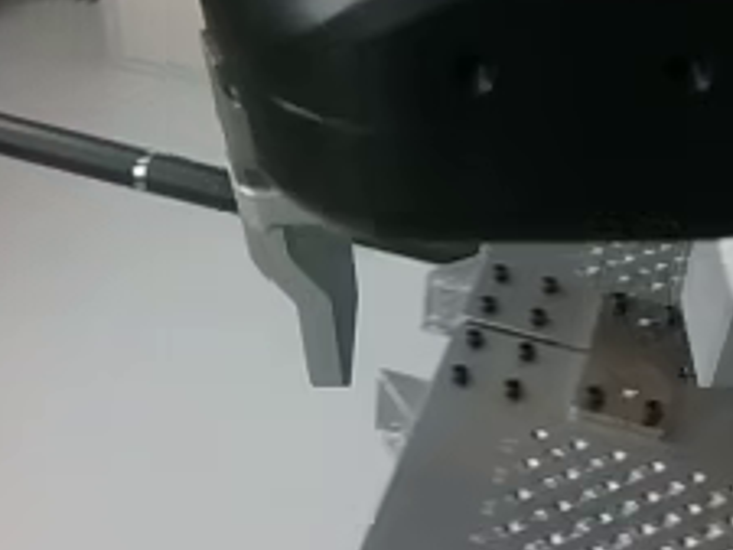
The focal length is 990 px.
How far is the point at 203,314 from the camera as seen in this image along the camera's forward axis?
1.59 m

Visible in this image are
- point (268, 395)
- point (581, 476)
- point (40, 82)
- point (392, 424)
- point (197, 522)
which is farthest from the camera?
point (40, 82)

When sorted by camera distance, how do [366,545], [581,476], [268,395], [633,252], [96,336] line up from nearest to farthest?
[366,545] → [581,476] → [633,252] → [268,395] → [96,336]

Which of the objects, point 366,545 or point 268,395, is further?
point 268,395

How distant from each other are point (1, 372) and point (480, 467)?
3.866 feet

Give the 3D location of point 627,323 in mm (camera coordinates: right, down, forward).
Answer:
(147, 28, 550)

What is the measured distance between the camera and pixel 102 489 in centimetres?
133.3

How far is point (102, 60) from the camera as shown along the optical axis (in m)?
2.09

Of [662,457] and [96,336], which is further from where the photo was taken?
[96,336]

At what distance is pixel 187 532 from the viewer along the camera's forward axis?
127.8 centimetres

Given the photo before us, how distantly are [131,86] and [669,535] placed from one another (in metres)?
1.76

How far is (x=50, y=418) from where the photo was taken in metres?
1.43

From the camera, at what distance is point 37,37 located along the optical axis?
215.0 cm

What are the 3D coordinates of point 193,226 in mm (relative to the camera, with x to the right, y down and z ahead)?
(-297, -84, 1753)

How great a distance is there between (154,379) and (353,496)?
0.36 metres

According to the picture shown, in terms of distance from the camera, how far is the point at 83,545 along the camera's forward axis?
4.157 ft

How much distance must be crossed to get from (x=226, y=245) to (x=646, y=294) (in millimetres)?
1208

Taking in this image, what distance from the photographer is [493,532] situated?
17.64 inches

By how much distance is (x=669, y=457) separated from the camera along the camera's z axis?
0.48 m

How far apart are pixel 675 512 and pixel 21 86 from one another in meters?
1.82

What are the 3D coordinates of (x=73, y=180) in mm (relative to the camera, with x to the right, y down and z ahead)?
(-521, -167, 1835)

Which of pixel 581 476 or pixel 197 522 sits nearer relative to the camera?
pixel 581 476

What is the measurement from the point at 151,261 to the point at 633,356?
4.120 feet
